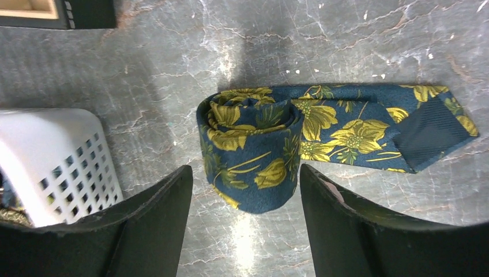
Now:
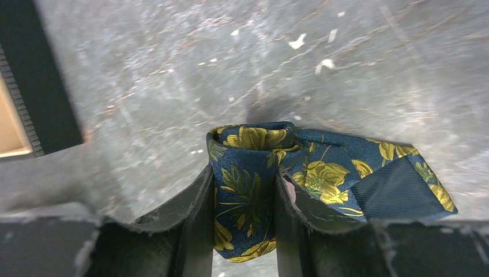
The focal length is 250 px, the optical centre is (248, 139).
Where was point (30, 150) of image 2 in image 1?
[57, 16]
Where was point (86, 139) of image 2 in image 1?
[122, 23]
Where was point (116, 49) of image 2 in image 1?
out of view
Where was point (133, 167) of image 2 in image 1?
[190, 76]
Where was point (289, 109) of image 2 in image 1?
[424, 47]
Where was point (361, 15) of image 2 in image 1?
out of view
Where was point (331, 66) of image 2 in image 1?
out of view
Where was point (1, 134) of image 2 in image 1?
out of view
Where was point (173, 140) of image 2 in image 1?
[264, 52]
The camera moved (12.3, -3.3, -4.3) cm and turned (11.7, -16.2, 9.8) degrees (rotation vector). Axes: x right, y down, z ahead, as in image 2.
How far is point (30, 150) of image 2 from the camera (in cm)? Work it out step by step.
Match in image 1: (57, 16)
Lens distortion: small
Corrected for the turn = (57, 16) rotated by (-11.7, 16.2, -9.8) degrees = (148, 109)
Parallax in x = 148 - 30 = 118 px
Pixels from centre = 148 - 248 = -100 px
Depth = (focal length · move right - pixels from centre · move ahead) / parallax = (250 · 12.3 - (-100) · (-4.3)) / 118 = (3075 - 430) / 118 = 2645 / 118 = 22.4 cm
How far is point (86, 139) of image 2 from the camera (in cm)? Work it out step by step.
Match in image 1: (122, 23)
Lens distortion: small
Corrected for the turn = (122, 23) rotated by (-11.7, 16.2, -9.8) degrees = (195, 102)
Parallax in x = 195 - 86 = 109 px
Pixels from centre = 195 - 248 = -53 px
Depth = (focal length · move right - pixels from centre · move ahead) / parallax = (250 · 12.3 - (-53) · (-4.3)) / 109 = (3075 - 227.9) / 109 = 2847.1 / 109 = 26.1 cm
